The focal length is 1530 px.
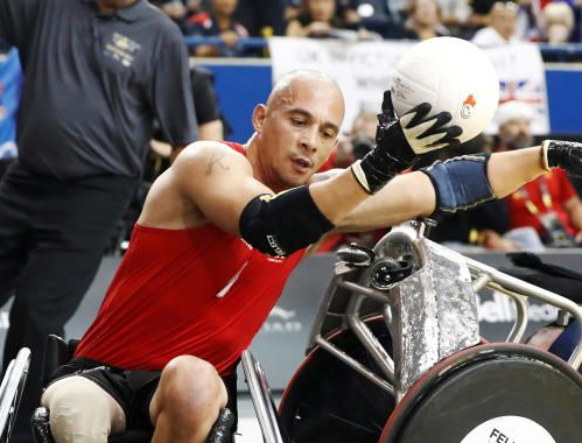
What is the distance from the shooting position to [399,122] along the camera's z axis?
12.6 feet

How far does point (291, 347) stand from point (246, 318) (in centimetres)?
553

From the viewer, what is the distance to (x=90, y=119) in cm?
680

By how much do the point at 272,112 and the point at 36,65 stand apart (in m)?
2.65

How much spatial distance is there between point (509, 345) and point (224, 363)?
0.84 m

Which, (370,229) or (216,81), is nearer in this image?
(370,229)

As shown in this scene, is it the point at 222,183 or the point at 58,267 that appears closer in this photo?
the point at 222,183

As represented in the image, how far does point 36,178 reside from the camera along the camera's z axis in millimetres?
6754

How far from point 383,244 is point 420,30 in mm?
9665

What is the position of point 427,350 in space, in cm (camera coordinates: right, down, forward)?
(39, 37, 438)

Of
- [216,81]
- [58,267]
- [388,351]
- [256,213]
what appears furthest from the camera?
[216,81]

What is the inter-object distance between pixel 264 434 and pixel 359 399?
0.75 m

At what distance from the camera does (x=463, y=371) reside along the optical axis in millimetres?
4220

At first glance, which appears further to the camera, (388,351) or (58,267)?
(58,267)

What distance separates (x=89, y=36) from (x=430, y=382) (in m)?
3.23

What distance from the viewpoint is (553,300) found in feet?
15.2

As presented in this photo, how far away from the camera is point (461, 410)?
4.20 metres

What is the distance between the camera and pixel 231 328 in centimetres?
448

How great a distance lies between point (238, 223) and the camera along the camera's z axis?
416 centimetres

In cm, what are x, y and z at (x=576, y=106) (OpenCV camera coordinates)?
(277, -112, 1473)

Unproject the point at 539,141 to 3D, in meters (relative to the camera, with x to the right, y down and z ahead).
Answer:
(2.08, -0.67, 12.75)

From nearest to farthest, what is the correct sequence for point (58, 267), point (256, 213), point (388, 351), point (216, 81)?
point (256, 213) → point (388, 351) → point (58, 267) → point (216, 81)

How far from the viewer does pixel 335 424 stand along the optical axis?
495cm
